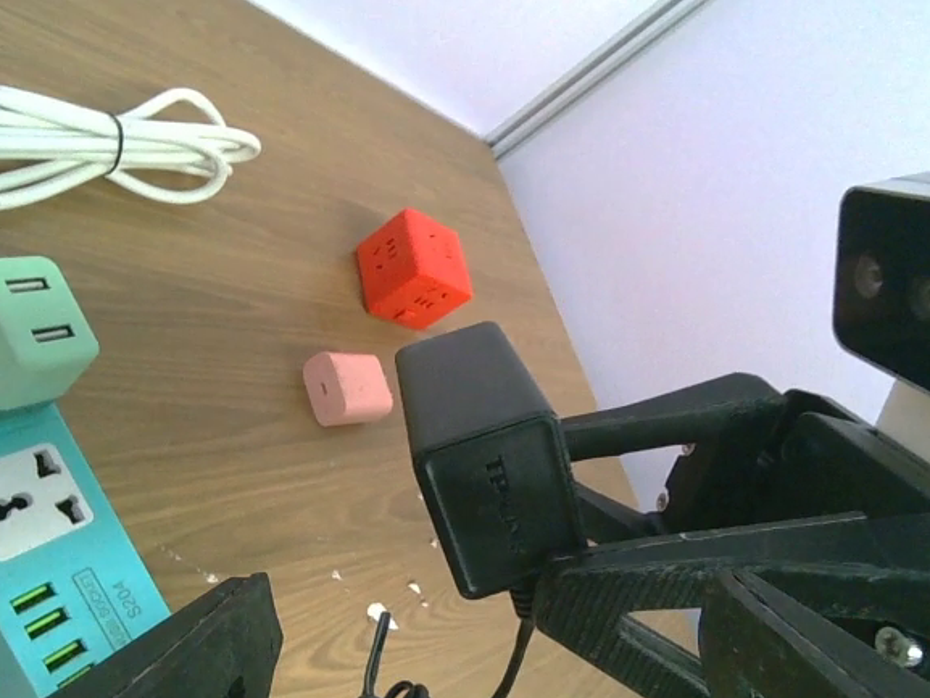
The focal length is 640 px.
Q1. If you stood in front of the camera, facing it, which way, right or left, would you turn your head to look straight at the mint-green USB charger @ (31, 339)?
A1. right

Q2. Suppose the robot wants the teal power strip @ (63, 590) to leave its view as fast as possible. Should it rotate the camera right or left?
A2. right

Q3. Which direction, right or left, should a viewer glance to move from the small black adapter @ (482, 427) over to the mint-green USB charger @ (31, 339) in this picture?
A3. left

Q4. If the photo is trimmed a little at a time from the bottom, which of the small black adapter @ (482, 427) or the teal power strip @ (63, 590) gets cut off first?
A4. the teal power strip

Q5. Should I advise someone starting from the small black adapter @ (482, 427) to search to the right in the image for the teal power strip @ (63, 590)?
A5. no

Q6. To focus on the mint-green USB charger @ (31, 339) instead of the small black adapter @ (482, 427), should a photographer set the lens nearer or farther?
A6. farther

